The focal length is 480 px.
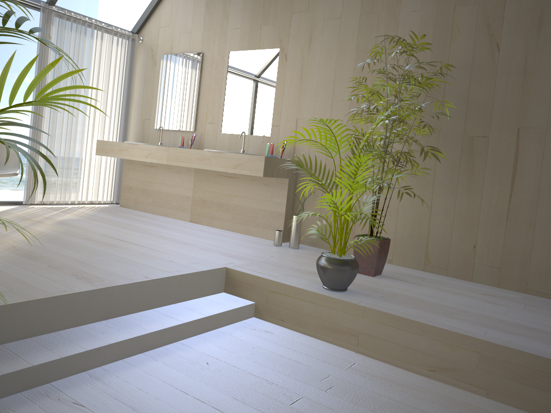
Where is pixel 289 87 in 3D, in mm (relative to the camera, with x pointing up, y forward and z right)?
(1143, 4560, 138)

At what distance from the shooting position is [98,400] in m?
1.92

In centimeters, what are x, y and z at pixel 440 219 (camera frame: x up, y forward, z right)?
(-10, 376, 129)

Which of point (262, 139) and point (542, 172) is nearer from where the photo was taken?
point (542, 172)

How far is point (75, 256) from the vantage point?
309cm

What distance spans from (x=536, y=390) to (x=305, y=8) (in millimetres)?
3611

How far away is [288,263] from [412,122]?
1.53m

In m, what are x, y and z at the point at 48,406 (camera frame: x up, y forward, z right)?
(-0.74, 1.85, -0.85)

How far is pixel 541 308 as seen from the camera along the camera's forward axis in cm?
305

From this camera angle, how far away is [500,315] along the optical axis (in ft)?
9.16

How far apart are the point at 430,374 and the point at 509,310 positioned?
80 cm

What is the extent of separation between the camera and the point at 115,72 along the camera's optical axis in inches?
220

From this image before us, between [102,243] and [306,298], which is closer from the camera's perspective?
[306,298]

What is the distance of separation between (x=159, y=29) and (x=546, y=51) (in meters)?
4.14

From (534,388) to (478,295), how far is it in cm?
107

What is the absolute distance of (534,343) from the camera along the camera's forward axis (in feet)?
7.74

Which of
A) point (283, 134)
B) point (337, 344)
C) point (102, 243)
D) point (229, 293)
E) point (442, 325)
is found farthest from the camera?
point (283, 134)

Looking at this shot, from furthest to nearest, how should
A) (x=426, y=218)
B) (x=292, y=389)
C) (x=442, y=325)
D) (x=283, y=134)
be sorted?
(x=283, y=134)
(x=426, y=218)
(x=442, y=325)
(x=292, y=389)

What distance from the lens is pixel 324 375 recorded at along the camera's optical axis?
2377 millimetres

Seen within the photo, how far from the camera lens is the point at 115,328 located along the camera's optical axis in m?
2.42

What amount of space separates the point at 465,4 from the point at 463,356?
2.65 meters

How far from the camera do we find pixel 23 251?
3.07 m

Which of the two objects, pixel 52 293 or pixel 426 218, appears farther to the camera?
pixel 426 218
